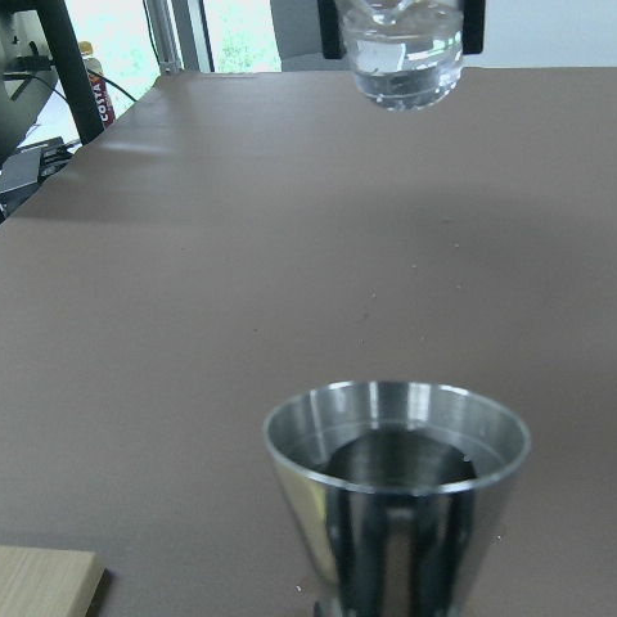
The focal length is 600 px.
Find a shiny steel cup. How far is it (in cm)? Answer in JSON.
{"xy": [396, 472], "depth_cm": 12.8}
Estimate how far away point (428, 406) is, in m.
0.130
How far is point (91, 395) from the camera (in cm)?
46.7
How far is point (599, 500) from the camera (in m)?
0.371
